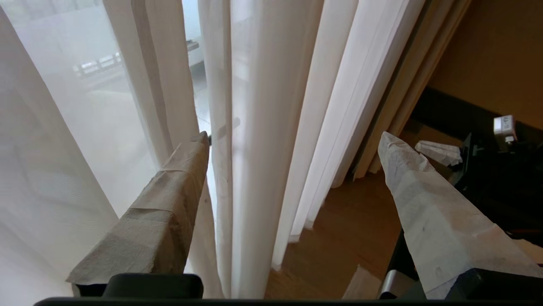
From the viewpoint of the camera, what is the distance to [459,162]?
1.517 ft

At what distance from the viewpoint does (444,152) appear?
0.467 meters

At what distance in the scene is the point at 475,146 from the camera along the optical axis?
0.451 meters

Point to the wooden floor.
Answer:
(339,229)

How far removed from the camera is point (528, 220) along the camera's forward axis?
0.441 meters

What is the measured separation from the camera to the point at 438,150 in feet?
1.540

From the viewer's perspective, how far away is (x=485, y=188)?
442 millimetres
